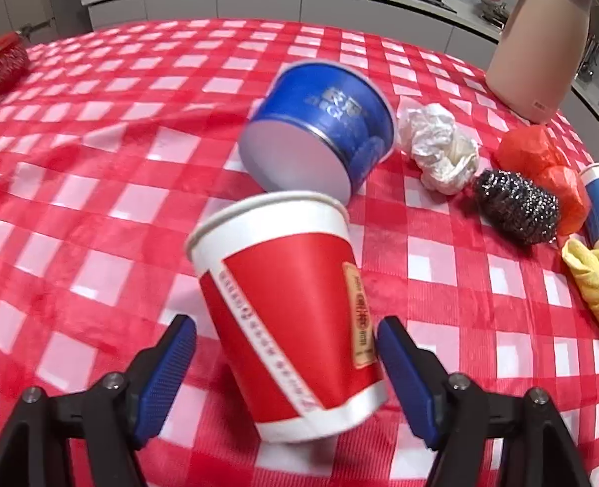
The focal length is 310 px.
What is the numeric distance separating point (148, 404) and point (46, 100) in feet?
1.302

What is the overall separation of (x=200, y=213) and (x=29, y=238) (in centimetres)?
13.3

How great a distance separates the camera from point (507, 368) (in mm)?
140

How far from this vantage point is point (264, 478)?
0.341ft

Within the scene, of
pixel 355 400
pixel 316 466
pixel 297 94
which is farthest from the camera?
pixel 297 94

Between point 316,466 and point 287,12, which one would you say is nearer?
point 316,466

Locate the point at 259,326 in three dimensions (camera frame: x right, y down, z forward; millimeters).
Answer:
(-13, 27, 94)

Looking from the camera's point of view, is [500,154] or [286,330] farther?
[500,154]

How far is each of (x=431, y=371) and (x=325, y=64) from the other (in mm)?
152

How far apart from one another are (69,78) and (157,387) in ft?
1.414

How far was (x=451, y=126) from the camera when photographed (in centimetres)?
17.6

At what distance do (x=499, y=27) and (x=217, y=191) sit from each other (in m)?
2.081

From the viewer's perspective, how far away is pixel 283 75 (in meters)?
0.154

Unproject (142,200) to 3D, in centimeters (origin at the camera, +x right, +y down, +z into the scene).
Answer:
(-10.2, -2.8, 17.7)

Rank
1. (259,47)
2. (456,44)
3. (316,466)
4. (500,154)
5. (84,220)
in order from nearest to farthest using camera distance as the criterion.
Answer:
1. (316,466)
2. (84,220)
3. (500,154)
4. (259,47)
5. (456,44)

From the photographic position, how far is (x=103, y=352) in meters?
0.124

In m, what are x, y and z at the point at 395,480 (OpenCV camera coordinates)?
(0.047, 0.112, 0.106)

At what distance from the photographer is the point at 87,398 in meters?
0.060

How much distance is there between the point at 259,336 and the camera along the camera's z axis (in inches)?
3.69

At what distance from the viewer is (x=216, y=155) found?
0.674ft

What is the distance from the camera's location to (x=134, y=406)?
0.209 ft

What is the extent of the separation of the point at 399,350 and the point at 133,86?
338mm
